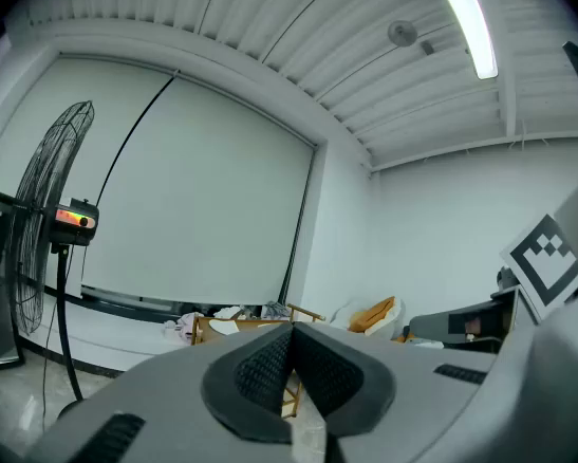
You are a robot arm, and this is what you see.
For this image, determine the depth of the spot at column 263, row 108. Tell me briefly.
The spot at column 263, row 108 lies at roughly 136.5 cm from the camera.
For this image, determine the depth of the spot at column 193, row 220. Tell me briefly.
The spot at column 193, row 220 lies at roughly 105.6 cm from the camera.
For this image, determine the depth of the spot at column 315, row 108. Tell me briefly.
The spot at column 315, row 108 lies at roughly 143.6 cm from the camera.
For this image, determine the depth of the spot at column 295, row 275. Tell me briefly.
The spot at column 295, row 275 lies at roughly 147.1 cm from the camera.
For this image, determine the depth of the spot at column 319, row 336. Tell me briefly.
The spot at column 319, row 336 lies at roughly 7.9 cm from the camera.
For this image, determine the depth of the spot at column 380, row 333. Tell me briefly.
The spot at column 380, row 333 lies at roughly 101.3 cm from the camera.
